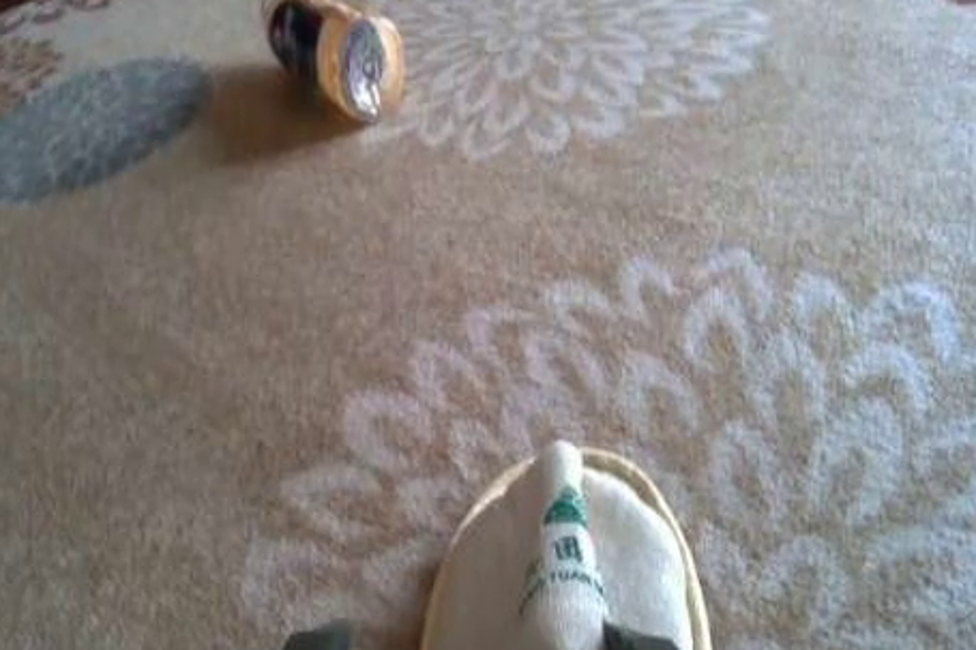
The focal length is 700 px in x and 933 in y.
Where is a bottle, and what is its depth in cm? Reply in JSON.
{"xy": [339, 48], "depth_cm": 56.0}
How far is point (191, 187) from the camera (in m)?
0.56
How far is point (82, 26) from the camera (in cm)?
88.3
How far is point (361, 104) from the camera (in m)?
0.57
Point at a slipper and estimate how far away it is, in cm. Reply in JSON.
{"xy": [569, 550], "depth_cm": 22.6}
